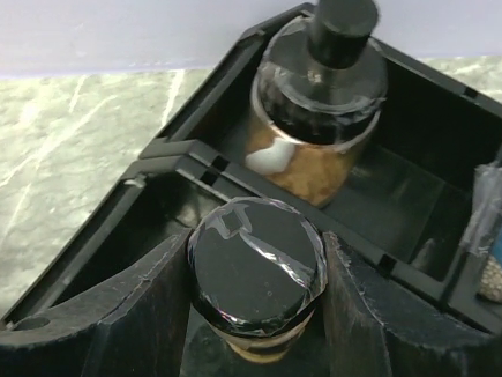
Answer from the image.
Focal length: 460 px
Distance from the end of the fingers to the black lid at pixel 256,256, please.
~19 millimetres

